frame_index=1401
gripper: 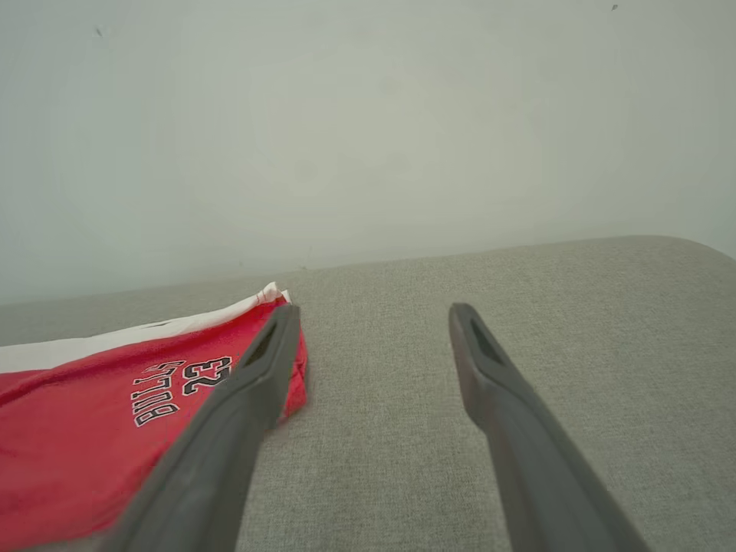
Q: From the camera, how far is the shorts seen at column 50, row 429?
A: 21.9 cm
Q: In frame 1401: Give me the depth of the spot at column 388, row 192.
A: 48.3 cm
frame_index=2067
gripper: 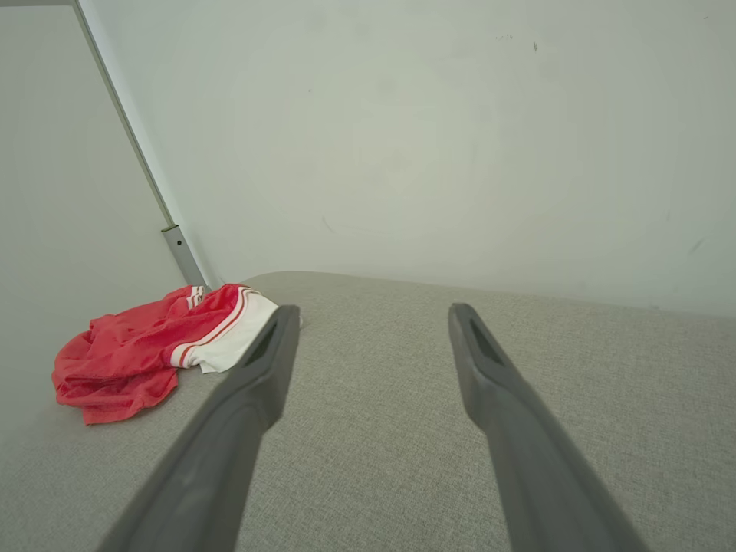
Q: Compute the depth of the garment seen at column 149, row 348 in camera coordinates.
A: 37.7 cm
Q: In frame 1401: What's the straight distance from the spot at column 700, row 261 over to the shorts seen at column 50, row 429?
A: 50.7 cm
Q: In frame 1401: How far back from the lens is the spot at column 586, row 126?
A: 43.1 cm
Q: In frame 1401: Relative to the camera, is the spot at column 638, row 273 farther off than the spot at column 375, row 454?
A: yes
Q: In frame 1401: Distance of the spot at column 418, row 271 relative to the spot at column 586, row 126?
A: 29.0 cm
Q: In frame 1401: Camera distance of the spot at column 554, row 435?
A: 6.5 cm
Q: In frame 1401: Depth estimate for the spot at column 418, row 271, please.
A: 34.4 cm
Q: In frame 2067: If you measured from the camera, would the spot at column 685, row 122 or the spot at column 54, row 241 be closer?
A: the spot at column 685, row 122
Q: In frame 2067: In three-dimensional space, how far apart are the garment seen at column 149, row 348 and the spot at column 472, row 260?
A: 43.4 cm
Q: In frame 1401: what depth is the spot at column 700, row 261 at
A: 31.8 cm
